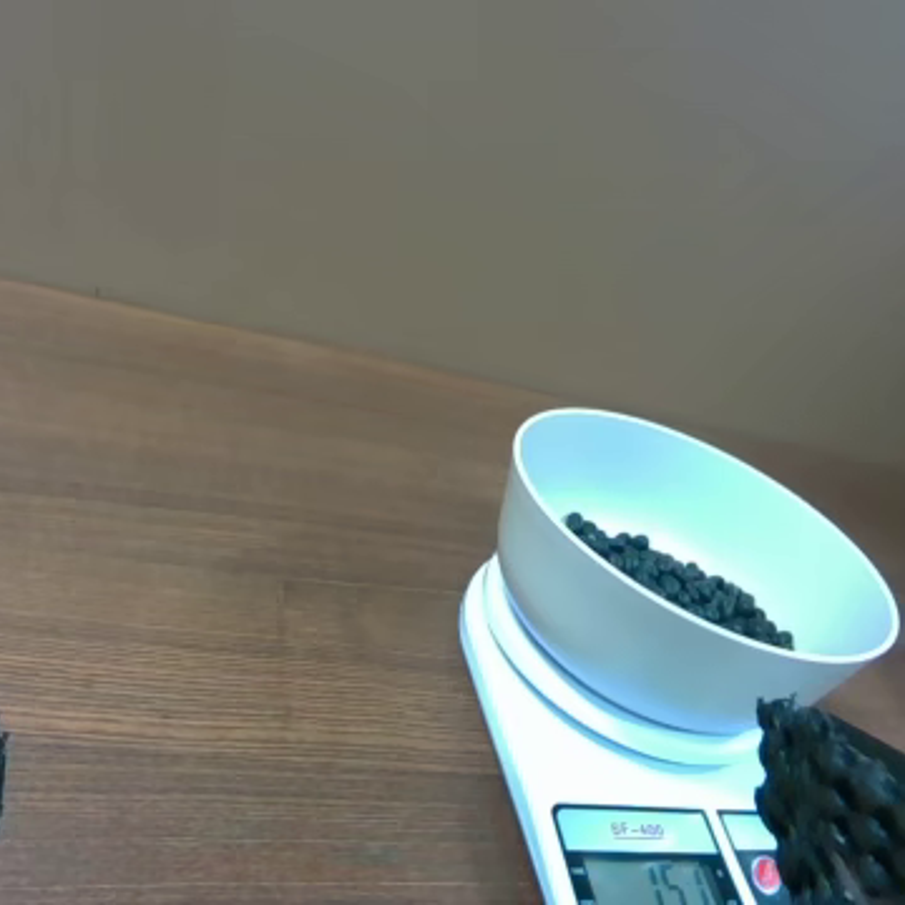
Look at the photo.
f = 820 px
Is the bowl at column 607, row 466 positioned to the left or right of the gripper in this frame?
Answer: right
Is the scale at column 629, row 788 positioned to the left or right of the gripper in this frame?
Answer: right
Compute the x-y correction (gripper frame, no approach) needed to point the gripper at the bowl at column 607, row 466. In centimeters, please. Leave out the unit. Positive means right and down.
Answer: +10.3, +11.3
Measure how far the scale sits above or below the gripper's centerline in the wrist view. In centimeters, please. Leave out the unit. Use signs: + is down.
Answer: +17.5
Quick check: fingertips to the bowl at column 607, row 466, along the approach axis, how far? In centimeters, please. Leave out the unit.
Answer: 29.4
